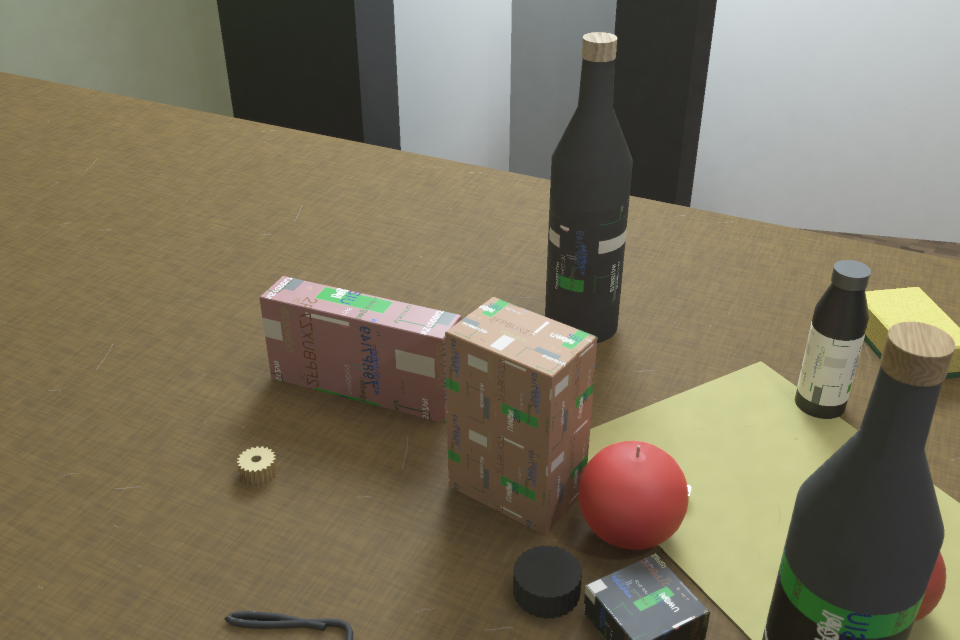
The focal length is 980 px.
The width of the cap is 0.048 meters.
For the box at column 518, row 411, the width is 0.112 meters.
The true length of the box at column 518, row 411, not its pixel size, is 0.169 meters.
